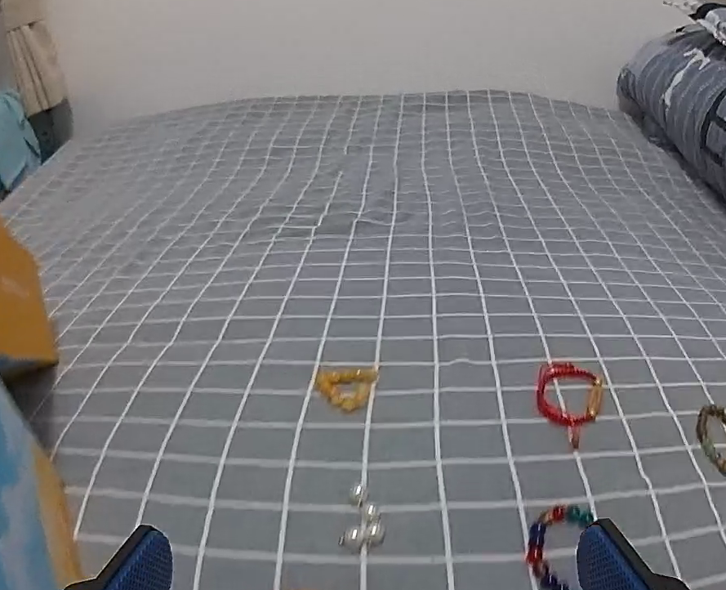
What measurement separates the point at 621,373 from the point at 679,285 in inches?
9.11

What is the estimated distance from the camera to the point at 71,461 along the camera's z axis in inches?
12.82

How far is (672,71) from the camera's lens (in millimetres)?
844

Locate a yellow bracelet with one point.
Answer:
(347,387)

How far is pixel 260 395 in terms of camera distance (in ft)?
1.273

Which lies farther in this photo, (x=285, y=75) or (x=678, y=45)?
(x=285, y=75)

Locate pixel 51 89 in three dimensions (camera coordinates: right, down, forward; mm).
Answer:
(-779, -567, 1032)

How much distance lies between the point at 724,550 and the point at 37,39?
5.030 feet

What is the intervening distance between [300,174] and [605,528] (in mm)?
823

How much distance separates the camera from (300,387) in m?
0.394

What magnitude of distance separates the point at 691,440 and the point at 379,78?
104.4 centimetres

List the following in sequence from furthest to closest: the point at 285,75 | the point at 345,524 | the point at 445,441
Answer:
the point at 285,75 → the point at 445,441 → the point at 345,524

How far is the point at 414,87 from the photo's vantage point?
1133 mm

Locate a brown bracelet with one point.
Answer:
[725,438]

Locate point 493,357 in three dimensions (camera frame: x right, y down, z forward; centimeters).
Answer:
(11.2, 5.2, 42.0)

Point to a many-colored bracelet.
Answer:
[554,552]

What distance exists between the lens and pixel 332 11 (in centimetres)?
104.4

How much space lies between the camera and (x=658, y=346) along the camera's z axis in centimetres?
42.7

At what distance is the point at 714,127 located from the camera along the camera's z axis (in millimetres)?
720

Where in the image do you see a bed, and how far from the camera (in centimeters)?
(460, 225), 66.8 centimeters
